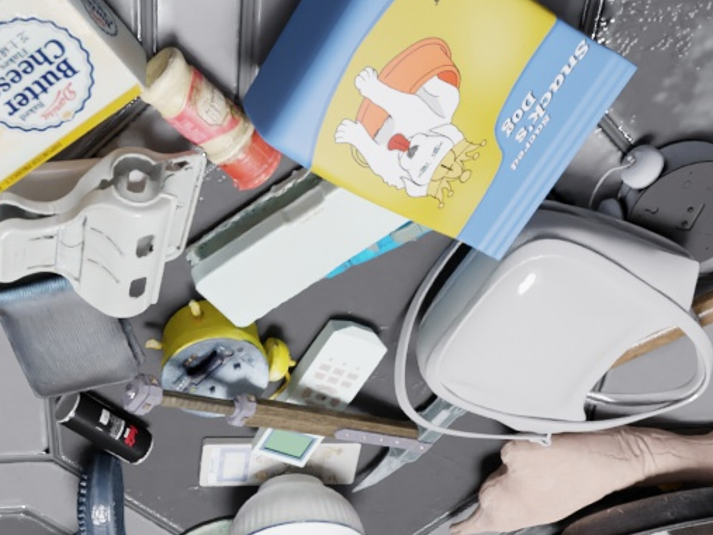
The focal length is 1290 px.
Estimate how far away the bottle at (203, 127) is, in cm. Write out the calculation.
Endpoints: (147, 62), (269, 178)
True size ≈ 11.2 cm
Size in the image = sqrt((269 - 147)^2 + (178 - 62)^2) = 168 px
Distance = focal length * true size / size in the image = 1290 * 11.2 / 168 = 86.0 cm
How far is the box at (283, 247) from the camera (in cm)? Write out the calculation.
Endpoints: (206, 301), (357, 195)
True size ≈ 13.2 cm
Size in the image = sqrt((357 - 206)^2 + (301 - 195)^2) = 184 px
Distance = focal length * true size / size in the image = 1290 * 13.2 / 184 = 92.5 cm
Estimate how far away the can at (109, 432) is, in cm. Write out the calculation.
Endpoints: (58, 398), (151, 451)
True size ≈ 8.7 cm
Size in the image = sqrt((151 - 58)^2 + (451 - 398)^2) = 107 px
Distance = focal length * true size / size in the image = 1290 * 8.7 / 107 = 104.9 cm
